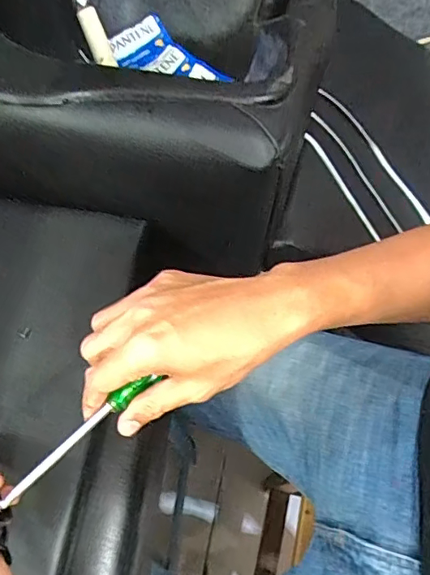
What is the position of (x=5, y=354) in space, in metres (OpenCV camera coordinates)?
(-0.200, 0.064, 0.477)

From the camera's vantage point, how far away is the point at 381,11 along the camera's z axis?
910 mm

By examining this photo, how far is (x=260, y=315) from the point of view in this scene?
0.330 metres

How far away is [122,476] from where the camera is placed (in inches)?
18.98

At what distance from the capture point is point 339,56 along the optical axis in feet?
2.223

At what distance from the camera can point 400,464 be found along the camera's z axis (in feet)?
1.556

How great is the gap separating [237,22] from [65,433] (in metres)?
0.601

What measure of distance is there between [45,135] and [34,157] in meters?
0.032

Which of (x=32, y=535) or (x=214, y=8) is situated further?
(x=214, y=8)

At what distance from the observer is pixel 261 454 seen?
1.959 feet

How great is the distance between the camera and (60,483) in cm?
44.2

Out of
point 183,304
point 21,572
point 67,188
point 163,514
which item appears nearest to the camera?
point 183,304

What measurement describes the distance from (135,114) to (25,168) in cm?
14.1

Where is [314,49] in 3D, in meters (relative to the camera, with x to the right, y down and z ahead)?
(0.108, -0.259, 0.586)

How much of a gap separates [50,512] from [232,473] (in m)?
0.680

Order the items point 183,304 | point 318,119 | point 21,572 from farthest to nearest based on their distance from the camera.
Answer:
point 318,119
point 21,572
point 183,304

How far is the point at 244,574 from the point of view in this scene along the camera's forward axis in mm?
982

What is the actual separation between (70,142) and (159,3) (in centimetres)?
37.8

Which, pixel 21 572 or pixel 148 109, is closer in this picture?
pixel 21 572

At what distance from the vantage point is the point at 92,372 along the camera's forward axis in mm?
339

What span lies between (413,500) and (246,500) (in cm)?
65.7

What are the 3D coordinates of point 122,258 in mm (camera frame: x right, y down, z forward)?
(-92, -28, 505)
